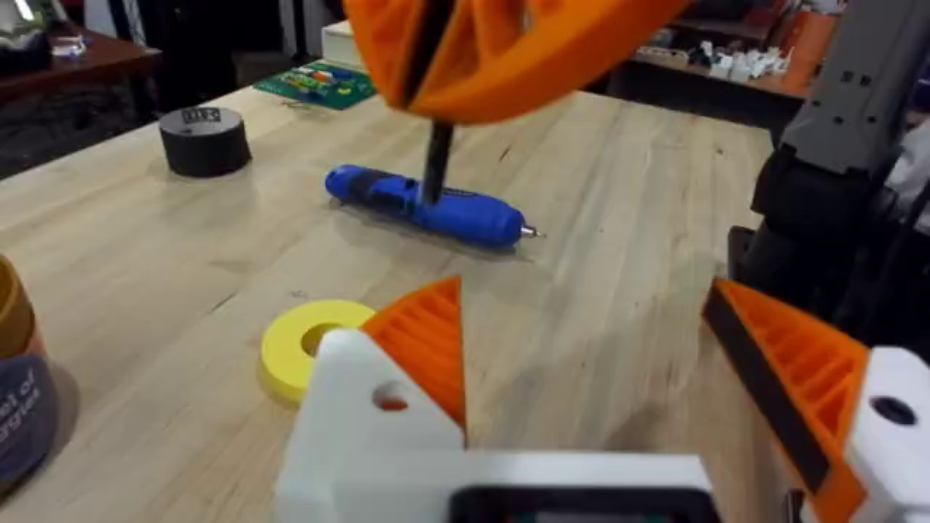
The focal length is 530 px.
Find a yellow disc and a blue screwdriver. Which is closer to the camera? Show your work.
Yellow disc: pixel (298, 327), depth: about 37.6 cm
Blue screwdriver: pixel (470, 217), depth: about 48.7 cm
Compare the depths: 37.6 < 48.7
Closer to the camera: yellow disc
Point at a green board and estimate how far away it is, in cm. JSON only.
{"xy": [337, 93], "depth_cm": 80.3}
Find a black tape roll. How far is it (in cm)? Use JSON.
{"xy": [205, 143], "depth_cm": 55.1}
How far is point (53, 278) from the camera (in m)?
0.420
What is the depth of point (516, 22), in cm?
8.4
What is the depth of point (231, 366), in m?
0.363
